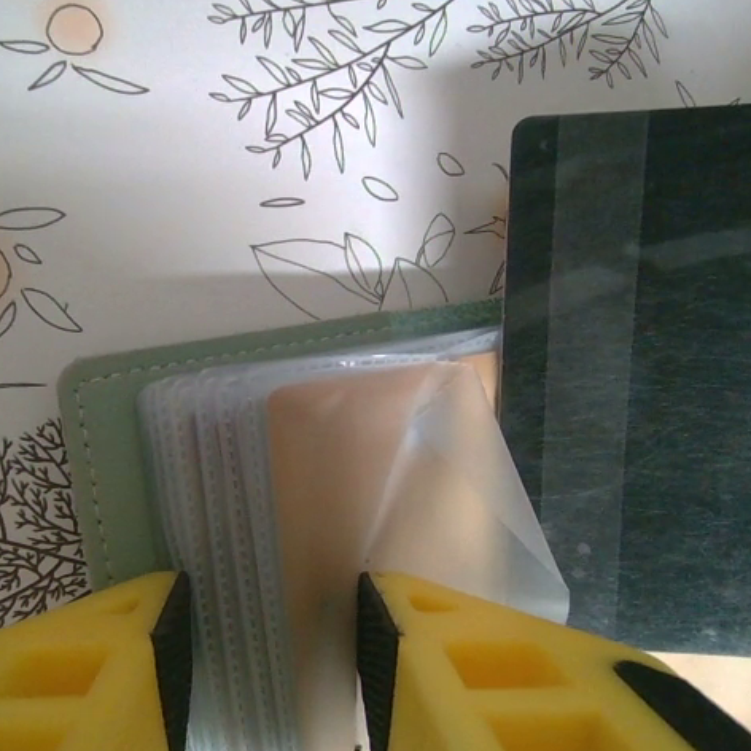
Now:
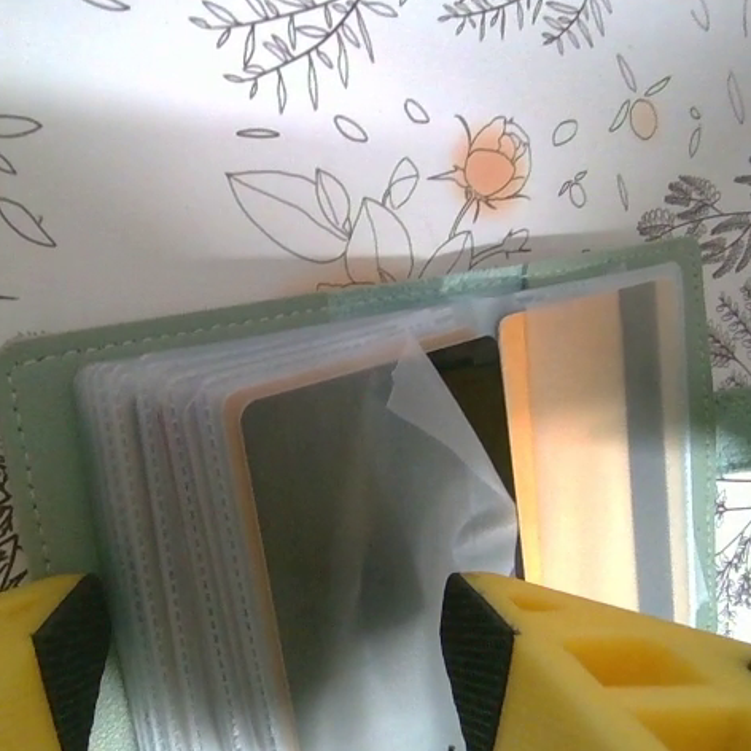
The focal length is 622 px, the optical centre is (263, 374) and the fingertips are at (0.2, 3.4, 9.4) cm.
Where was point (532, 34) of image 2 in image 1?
[577, 70]
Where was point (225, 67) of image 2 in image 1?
[246, 139]
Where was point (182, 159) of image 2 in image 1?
[205, 235]
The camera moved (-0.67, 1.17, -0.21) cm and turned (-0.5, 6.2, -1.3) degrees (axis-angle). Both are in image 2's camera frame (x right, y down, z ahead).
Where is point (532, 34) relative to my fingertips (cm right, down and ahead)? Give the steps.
Same point in image 1: (577, 70)
Lens distortion: small
Without the rotation = (577, 70) rotated by (0.5, -6.2, 1.3) degrees = (504, 84)
Parallax in y = 84 - 34 = 50 px
Pixels from centre = 84 - 374 = -290 px
Depth = (focal length · move down - pixels from centre · move ahead) / parallax = (622 · 1.17 - (-290) · (-0.21)) / 50 = (727.74 - 60.9) / 50 = 666.84 / 50 = 13.3 cm
Right of the camera = (x - centre x) · depth / focal length = (532 - 263) · 13.3 / 622 = 5.8 cm
Down from the camera = (y - centre y) · depth / focal length = (34 - 374) · 13.3 / 622 = -7.3 cm
From the fingertips = (right, down, depth) - fingertips = (5.8, -7.3, 13.3) - (0.2, 3.4, 9.4) = (5.6, -10.7, 3.9) cm
Between the fingers? no
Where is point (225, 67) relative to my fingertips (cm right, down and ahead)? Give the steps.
Same point in image 1: (246, 139)
Lens distortion: small
Without the rotation = (246, 139) rotated by (0.5, -6.2, 1.3) degrees = (184, 130)
Parallax in y = 130 - 67 = 63 px
Pixels from centre = 130 - 374 = -244 px
Depth = (focal length · move down - pixels from centre · move ahead) / parallax = (622 · 1.17 - (-244) · (-0.21)) / 63 = (727.74 - 51.24) / 63 = 676.5 / 63 = 10.7 cm
Right of the camera = (x - centre x) · depth / focal length = (225 - 263) · 10.7 / 622 = -0.7 cm
Down from the camera = (y - centre y) · depth / focal length = (67 - 374) · 10.7 / 622 = -5.3 cm
From the fingertips = (right, down, depth) - fingertips = (-0.7, -5.3, 10.7) - (0.2, 3.4, 9.4) = (-0.9, -8.7, 1.3) cm
Between the fingers? no
